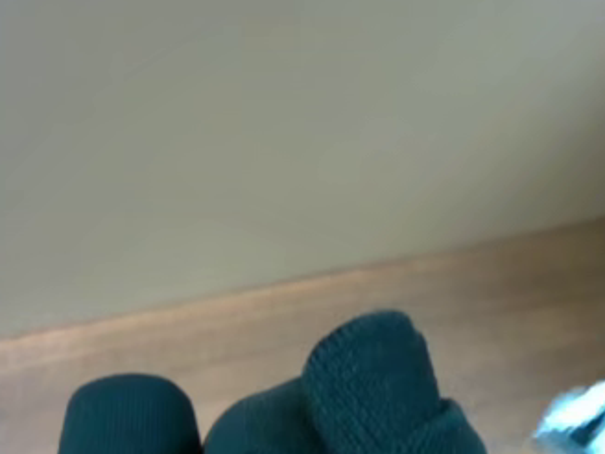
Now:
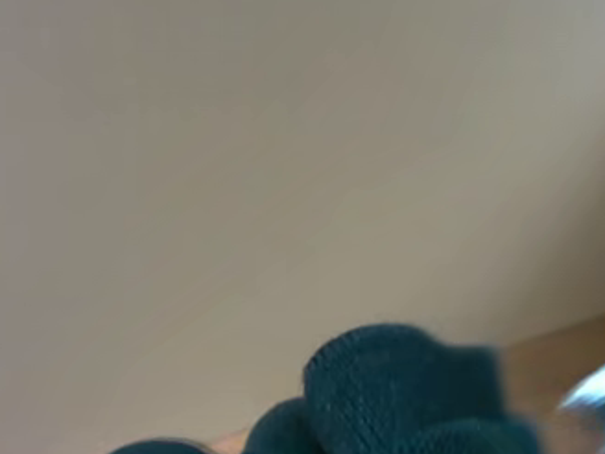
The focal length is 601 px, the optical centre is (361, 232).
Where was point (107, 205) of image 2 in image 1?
[75, 20]
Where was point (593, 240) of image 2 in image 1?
out of view
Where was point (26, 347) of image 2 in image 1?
out of view
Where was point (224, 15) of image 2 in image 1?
out of view
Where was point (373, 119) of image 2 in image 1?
out of view
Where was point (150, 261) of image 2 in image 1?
[124, 96]
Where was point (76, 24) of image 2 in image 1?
out of view
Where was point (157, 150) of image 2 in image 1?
out of view
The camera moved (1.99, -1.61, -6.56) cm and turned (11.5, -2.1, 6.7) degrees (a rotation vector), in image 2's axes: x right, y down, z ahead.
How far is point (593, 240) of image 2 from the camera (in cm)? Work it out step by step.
In image 1: out of view, so can't triangulate
Depth ~ 85.5 cm
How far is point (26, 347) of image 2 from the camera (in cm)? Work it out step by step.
In image 1: out of view, so can't triangulate
Depth ~ 54.9 cm
